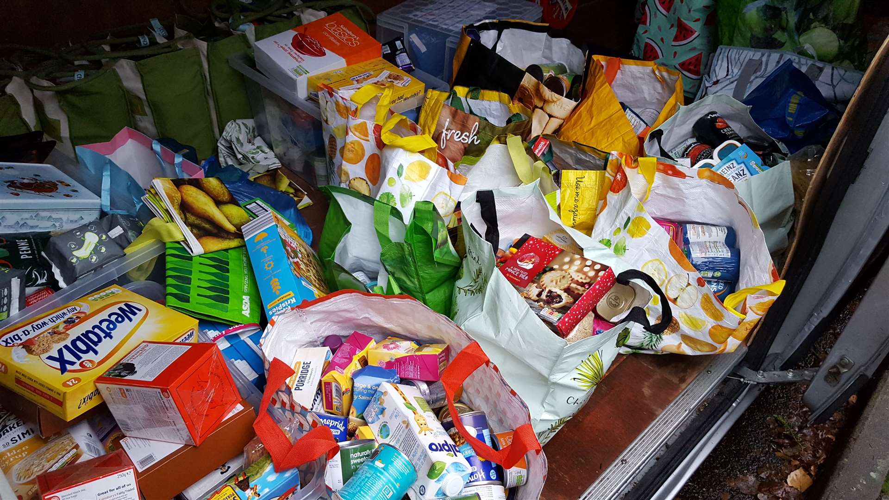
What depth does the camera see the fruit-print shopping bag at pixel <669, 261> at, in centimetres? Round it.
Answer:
106
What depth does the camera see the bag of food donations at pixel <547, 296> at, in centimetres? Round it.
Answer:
102
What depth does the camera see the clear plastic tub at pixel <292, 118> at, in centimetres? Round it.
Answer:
159
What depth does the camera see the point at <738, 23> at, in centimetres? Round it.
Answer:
144
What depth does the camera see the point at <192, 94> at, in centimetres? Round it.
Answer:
157
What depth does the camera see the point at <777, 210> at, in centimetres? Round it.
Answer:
117
